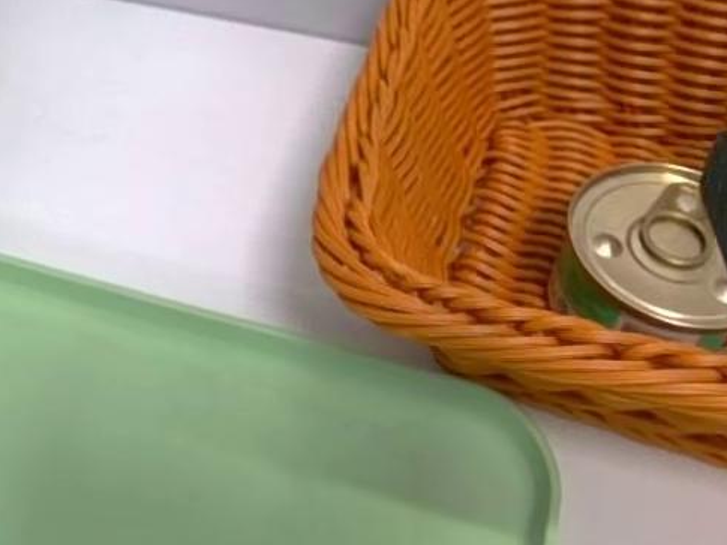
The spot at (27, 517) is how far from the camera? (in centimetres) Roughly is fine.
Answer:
I'd say 29 centimetres.
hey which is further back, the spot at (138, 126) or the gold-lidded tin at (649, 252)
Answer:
My answer is the spot at (138, 126).
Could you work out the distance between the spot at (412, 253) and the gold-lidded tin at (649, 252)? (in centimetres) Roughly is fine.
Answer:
I get 7 centimetres.
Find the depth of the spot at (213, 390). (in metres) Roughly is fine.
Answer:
0.32 metres from the camera.
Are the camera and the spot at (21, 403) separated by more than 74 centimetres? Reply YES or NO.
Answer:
NO
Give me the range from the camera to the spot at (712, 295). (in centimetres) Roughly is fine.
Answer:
Depth: 30 centimetres.
